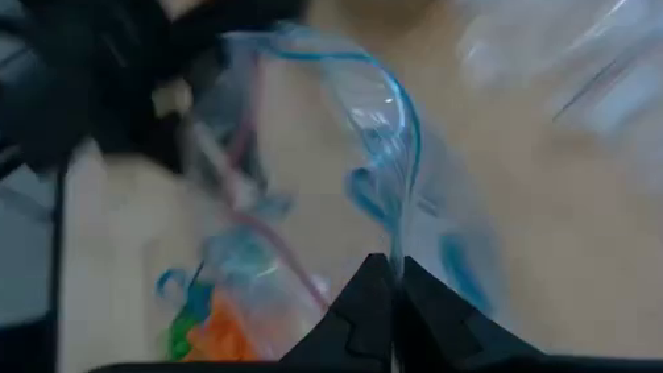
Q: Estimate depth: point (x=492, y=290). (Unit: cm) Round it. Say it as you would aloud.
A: thirty centimetres
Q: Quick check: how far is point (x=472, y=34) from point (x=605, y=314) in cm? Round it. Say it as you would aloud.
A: twenty-six centimetres
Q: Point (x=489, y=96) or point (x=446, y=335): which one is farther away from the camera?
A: point (x=489, y=96)
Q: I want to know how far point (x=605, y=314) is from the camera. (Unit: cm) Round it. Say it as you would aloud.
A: twenty-seven centimetres
